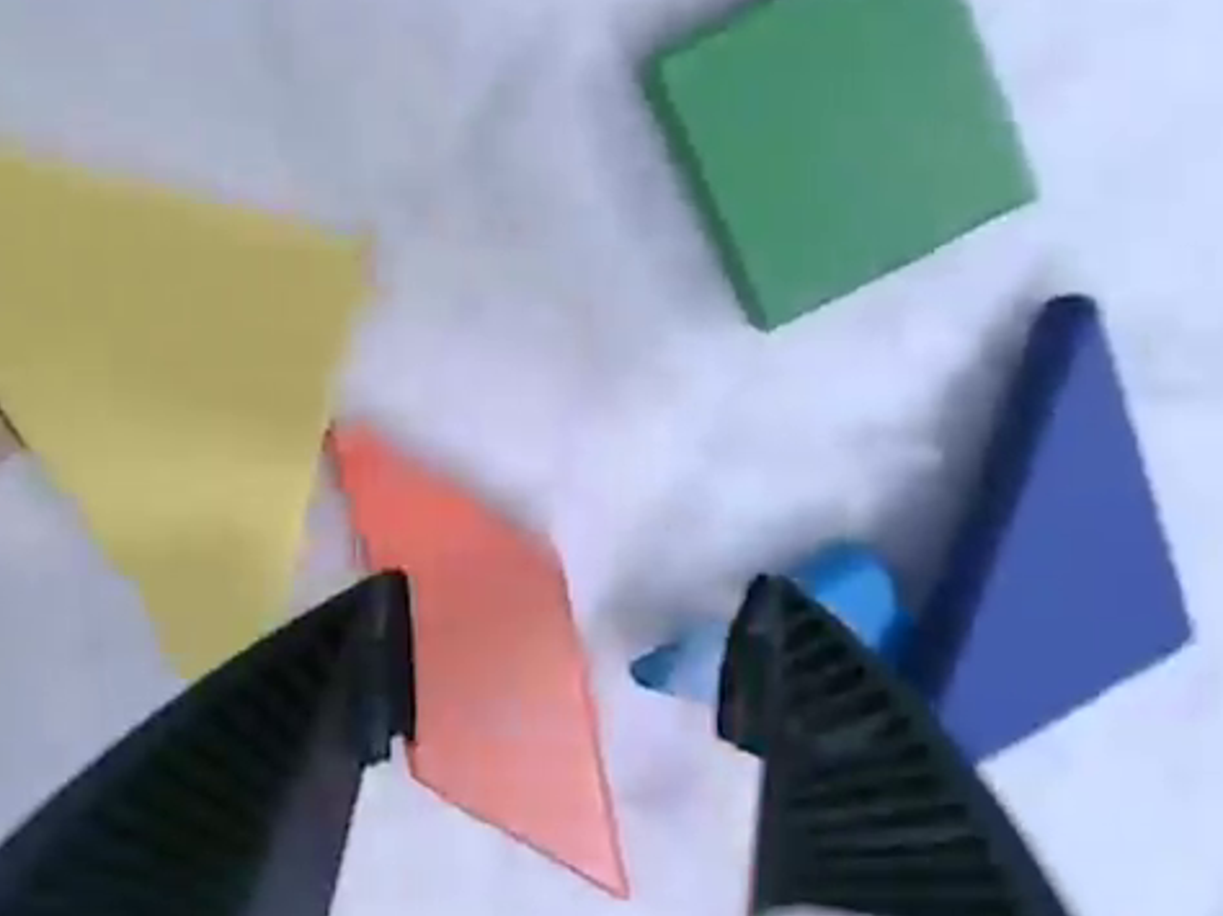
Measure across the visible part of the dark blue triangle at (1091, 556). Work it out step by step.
Physical size: about 2.9 cm
Edge pixels: (970, 503), (1182, 597)
Apparent size = sqrt((1182 - 970)^2 + (597 - 503)^2) = 232 px
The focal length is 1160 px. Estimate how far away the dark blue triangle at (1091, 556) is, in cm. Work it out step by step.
Depth = focal length * physical size / apparent size = 1160 * 2.9 / 232 = 14.5 cm
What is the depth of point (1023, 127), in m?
0.143
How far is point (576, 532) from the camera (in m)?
0.154
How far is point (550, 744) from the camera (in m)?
0.154
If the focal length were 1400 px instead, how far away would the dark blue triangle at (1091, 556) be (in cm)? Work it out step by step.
Depth = focal length * physical size / apparent size = 1400 * 2.9 / 232 = 17.5 cm
